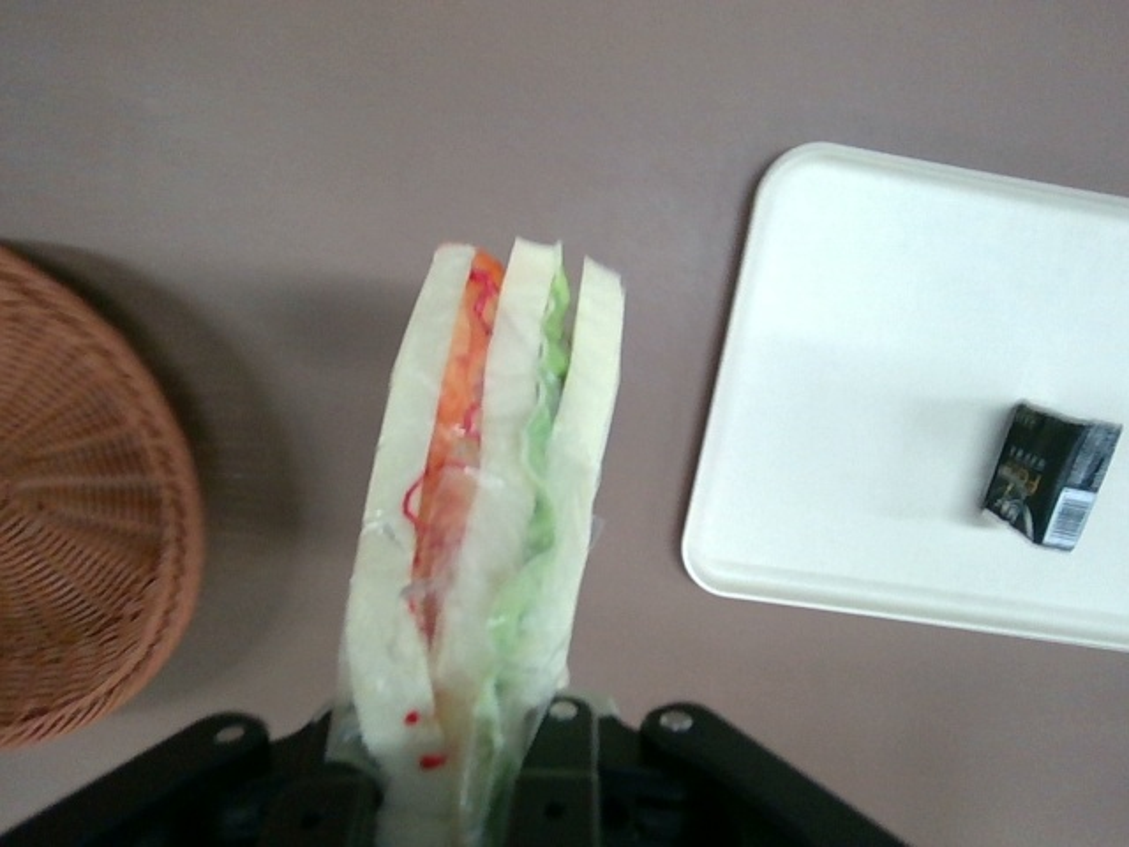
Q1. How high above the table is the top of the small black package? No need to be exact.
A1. 6 cm

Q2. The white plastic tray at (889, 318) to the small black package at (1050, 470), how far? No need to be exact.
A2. 12 cm

